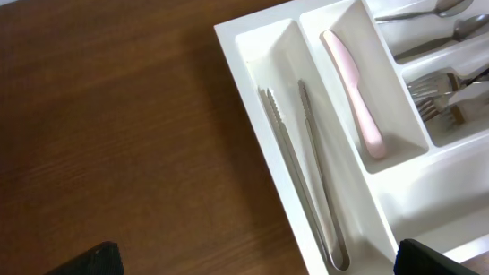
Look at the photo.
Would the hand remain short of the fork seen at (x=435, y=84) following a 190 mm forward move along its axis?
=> yes
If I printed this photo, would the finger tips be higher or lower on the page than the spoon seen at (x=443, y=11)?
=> lower
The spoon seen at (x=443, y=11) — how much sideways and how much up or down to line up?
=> 246 mm to the right, then 74 mm up
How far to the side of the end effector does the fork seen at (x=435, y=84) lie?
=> 222 mm to the right
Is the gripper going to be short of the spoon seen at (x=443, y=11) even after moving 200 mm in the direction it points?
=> yes
